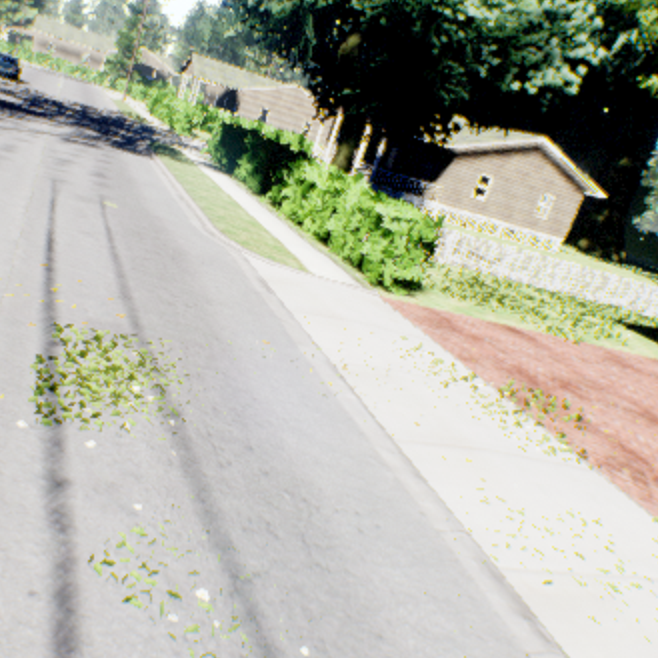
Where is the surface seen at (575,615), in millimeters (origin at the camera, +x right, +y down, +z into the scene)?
(2022, 2385, 6032)

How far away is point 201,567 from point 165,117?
159ft

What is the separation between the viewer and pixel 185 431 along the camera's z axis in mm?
6451

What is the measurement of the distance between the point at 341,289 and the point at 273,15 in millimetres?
8856

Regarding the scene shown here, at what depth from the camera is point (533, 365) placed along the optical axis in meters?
14.1

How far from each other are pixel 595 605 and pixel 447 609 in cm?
164

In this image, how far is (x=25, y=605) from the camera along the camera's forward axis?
153 inches

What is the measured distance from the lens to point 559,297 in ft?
82.5

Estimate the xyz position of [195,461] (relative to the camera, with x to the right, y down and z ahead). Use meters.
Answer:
(-1.29, 1.22, 6.02)

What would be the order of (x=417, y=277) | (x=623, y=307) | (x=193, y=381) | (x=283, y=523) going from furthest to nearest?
(x=623, y=307)
(x=417, y=277)
(x=193, y=381)
(x=283, y=523)

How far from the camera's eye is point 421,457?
788 cm

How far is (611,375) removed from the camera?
15.6 meters

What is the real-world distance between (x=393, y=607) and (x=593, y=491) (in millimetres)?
4528

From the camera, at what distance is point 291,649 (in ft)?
14.5

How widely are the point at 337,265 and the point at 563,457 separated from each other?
8447 millimetres

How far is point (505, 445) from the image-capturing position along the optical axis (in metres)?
9.11

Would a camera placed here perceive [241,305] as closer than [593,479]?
No

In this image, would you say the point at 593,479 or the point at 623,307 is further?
the point at 623,307

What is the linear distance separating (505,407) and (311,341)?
3.12 meters

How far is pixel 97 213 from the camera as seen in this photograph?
13.7 meters

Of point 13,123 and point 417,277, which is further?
point 13,123

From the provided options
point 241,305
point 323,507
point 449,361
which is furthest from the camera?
point 449,361

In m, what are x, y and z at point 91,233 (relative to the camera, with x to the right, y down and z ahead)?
(-4.73, -1.91, 12.01)
